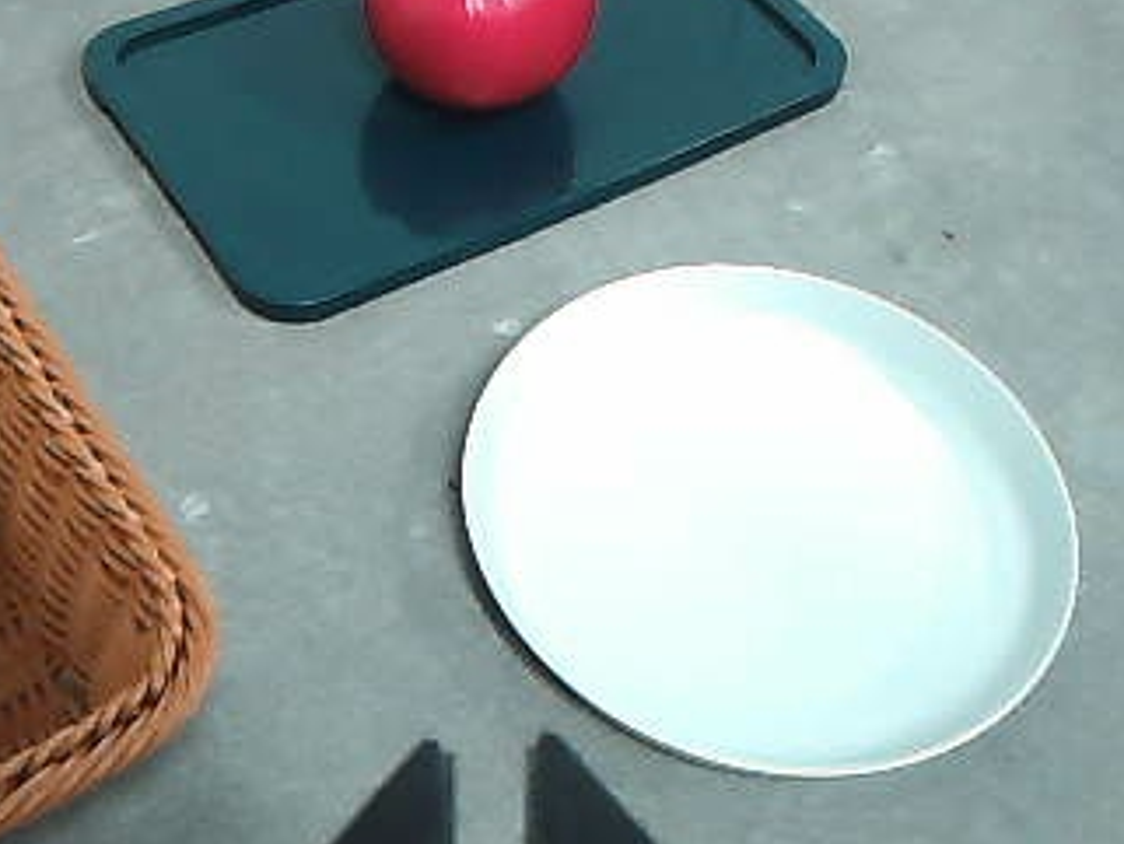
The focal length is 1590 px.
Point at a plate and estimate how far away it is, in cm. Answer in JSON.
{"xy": [765, 516], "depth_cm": 49.3}
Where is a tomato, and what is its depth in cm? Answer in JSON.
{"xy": [477, 1], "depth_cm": 54.9}
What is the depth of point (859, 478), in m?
0.504
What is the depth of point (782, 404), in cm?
52.0
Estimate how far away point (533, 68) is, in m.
0.571
